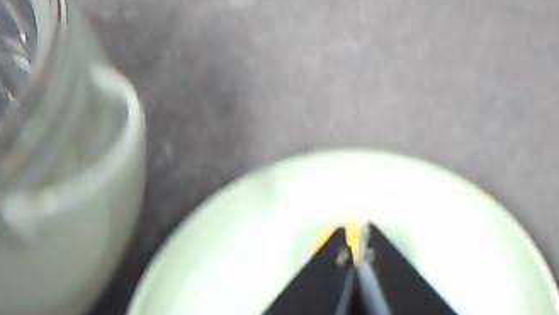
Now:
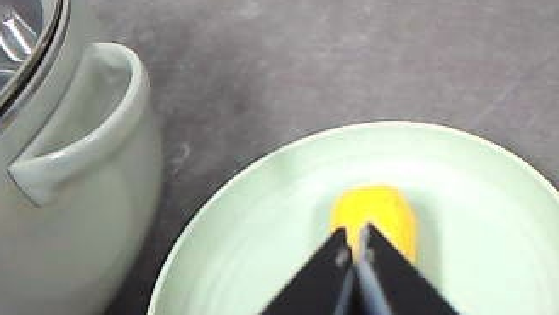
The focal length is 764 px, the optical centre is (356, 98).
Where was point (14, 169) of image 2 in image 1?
[3, 208]
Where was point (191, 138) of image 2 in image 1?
[173, 137]
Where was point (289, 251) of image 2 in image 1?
[267, 274]
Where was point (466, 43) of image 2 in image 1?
[459, 66]
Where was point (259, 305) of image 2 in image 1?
out of view
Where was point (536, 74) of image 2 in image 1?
[525, 110]
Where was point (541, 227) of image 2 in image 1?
[517, 282]
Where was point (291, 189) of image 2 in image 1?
[273, 210]
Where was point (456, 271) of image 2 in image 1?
hidden
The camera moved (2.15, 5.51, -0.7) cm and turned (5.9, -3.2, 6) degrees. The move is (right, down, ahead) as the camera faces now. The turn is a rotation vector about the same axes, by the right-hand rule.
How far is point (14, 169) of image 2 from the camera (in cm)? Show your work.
In image 1: (3, 208)
Lens distortion: small
Without the rotation = (3, 208) rotated by (-5.9, 3.2, -6) degrees = (64, 321)
Disparity in y = 321 - 169 = 152 px
Pixels from centre = 321 - 98 = 223 px
Depth = (focal length * move down - pixels from centre * move ahead) / disparity = (764 * 5.51 - 223 * (-0.7)) / 152 = (4209.64 - (-156.1)) / 152 = 4365.74 / 152 = 28.7 cm
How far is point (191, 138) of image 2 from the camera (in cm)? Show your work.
In image 1: (173, 137)
Lens distortion: small
Without the rotation = (173, 137) rotated by (-5.9, 3.2, -6) degrees = (225, 232)
Disparity in y = 232 - 138 = 94 px
Pixels from centre = 232 - 98 = 134 px
Depth = (focal length * move down - pixels from centre * move ahead) / disparity = (764 * 5.51 - 134 * (-0.7)) / 94 = (4209.64 - (-93.8)) / 94 = 4303.44 / 94 = 45.8 cm
